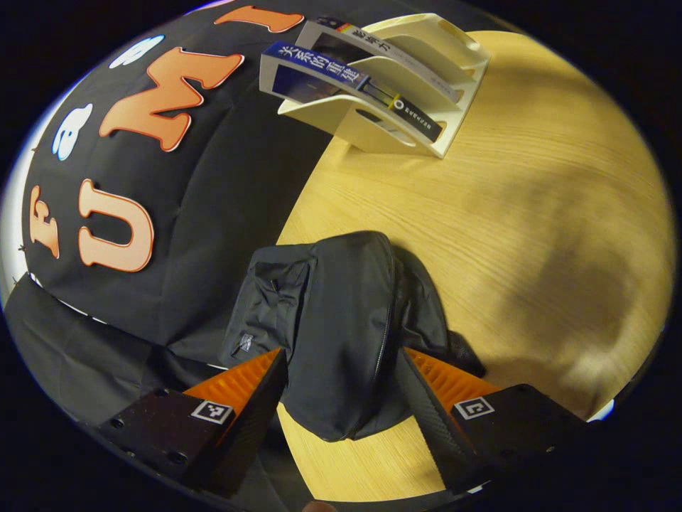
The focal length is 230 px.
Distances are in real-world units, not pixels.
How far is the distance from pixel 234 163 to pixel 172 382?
3.024 ft

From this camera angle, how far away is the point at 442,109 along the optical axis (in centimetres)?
23.6

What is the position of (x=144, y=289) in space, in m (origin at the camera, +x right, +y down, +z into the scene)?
(-0.686, 0.125, 0.567)

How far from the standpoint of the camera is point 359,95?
0.628 feet

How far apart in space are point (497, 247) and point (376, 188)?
0.226 meters

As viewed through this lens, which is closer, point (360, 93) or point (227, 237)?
point (360, 93)

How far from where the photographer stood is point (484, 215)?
0.604ft

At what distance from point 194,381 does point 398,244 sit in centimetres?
94.3

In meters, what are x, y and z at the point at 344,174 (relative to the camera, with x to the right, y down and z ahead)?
(0.009, -0.197, 0.457)

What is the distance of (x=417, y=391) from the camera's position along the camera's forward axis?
0.318 feet

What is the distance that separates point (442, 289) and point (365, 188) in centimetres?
24.4

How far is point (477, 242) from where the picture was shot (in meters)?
0.184

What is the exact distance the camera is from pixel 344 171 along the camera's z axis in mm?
465

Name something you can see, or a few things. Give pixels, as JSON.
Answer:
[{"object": "zipper", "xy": [386, 333]}]

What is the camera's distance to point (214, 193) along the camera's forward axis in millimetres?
553

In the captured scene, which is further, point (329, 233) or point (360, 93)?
point (329, 233)

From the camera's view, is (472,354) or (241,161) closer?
(472,354)

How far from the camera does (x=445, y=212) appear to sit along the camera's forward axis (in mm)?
224
